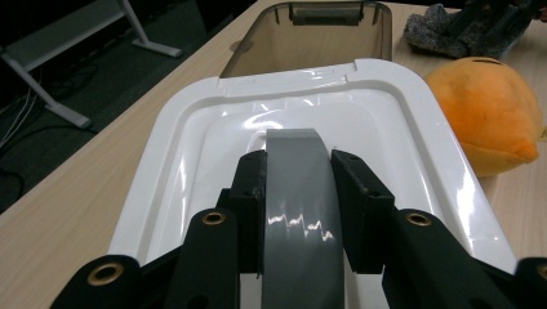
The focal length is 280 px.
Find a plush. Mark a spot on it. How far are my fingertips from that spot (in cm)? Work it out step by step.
Where the fingertips would meet: pixel (297, 173), depth ≈ 11.4 cm
Plush: pixel (485, 95), depth ≈ 25.4 cm
Ahead = object depth - fingertip depth = 25.4 - 11.4 = 14.0 cm
Right of the fingertips ≈ 18.5 cm
Down from the fingertips ≈ -6.1 cm
Total distance = √(ahead² + right² + down²) = √(14.0² + 18.5² + (-6.1)²) = 24.0 cm
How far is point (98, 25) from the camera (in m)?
1.863
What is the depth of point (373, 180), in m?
0.082
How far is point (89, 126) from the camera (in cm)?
157.3
